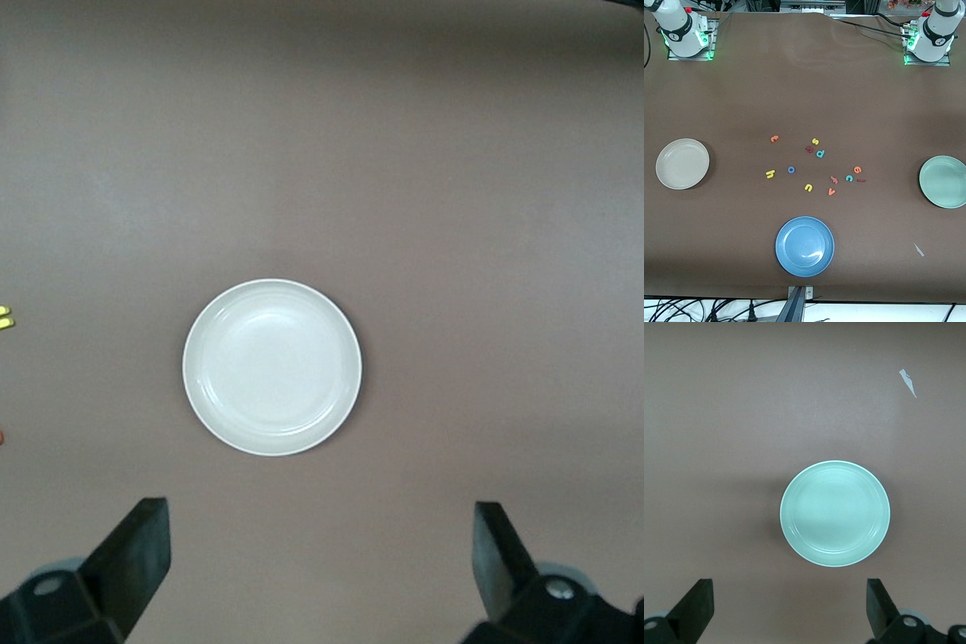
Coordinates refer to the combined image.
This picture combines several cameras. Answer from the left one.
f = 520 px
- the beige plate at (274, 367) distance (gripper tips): 44.5 cm
